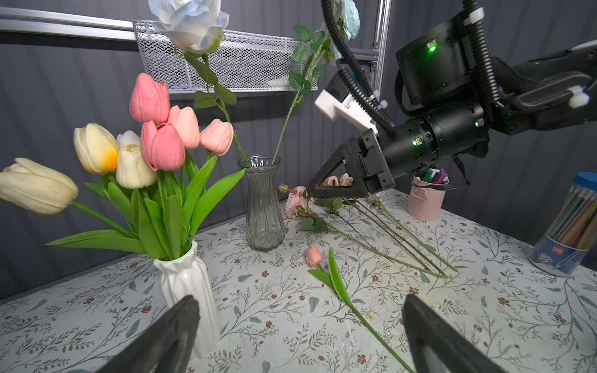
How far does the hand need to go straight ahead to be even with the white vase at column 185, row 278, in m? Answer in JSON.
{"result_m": 0.127}

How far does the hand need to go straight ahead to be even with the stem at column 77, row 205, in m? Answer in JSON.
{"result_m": 0.103}

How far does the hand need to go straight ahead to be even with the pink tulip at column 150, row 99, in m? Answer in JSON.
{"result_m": 0.160}

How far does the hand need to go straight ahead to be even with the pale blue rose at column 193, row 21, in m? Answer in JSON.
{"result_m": 0.196}

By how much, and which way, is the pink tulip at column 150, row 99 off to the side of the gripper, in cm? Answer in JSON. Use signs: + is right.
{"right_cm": -14.7}

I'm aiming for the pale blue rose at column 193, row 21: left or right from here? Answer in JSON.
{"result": "left"}

